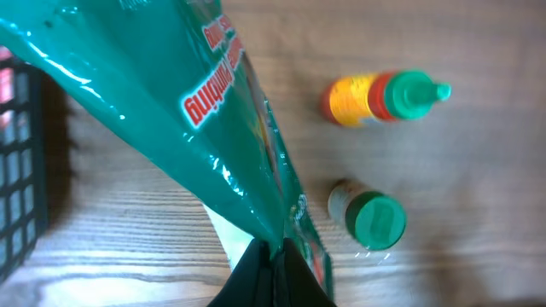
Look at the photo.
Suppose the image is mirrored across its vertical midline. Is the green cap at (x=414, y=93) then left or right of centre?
left
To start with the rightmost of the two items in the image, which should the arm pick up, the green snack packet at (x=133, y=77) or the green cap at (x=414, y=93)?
the green cap
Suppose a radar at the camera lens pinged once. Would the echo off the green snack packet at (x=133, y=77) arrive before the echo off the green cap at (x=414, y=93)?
yes
